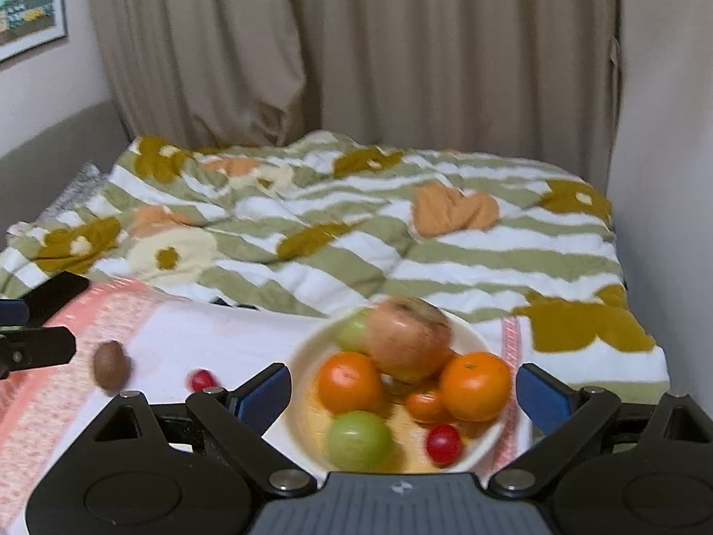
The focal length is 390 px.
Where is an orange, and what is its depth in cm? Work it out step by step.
Location: (476, 382)
Edge pixels: (475, 352), (475, 421)
Size in pixels = 421 − 352 = 69 px
Physical size ≈ 5.3 cm
Distance from the camera = focal length × physical size / size in pixels = 390 × 5.3 / 69 = 30.0 cm
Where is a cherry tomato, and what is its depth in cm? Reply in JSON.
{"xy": [442, 445], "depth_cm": 27.6}
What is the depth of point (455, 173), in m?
1.121
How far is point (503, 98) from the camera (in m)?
1.238
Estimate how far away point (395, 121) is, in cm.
139.8
